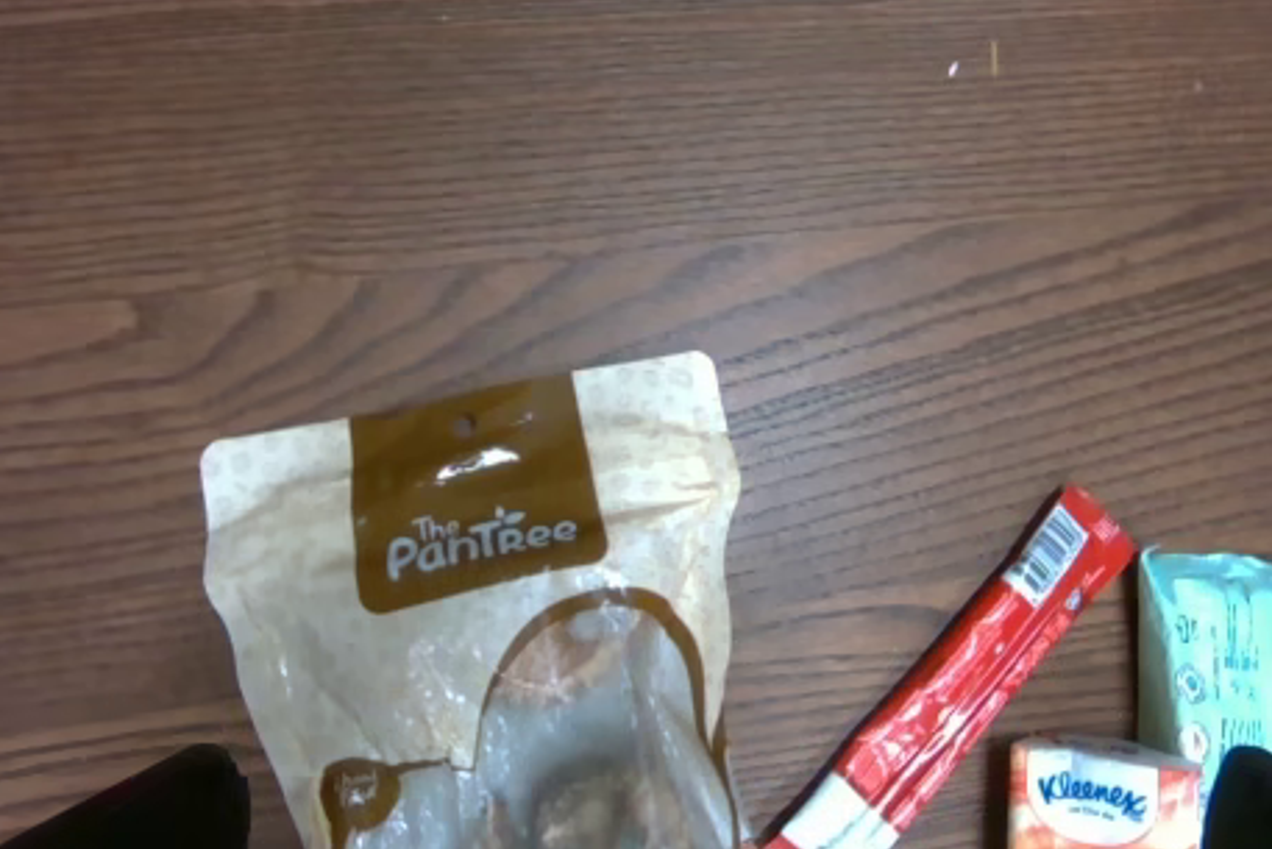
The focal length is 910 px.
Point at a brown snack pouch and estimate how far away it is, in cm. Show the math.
Location: (466, 572)
Opposite edges: (242, 685), (726, 663)
Span in the image = sqrt((726 - 242)**2 + (685 - 663)**2) = 484 px
Physical span ~ 14.1 cm
Distance = focal length * physical span / span in the image = 910 * 14.1 / 484 = 26.5 cm
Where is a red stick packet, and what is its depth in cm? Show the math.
Location: (897, 758)
Opposite edges: (916, 669), (986, 727)
Span in the image = sqrt((986 - 916)**2 + (727 - 669)**2) = 91 px
Physical span ~ 3.0 cm
Distance = focal length * physical span / span in the image = 910 * 3.0 / 91 = 30.0 cm
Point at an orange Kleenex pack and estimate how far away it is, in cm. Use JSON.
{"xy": [1103, 819], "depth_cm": 26.8}
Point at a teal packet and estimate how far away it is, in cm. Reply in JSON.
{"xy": [1245, 661], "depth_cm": 29.4}
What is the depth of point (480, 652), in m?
0.25
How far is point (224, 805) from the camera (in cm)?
8.8
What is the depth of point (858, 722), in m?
0.29
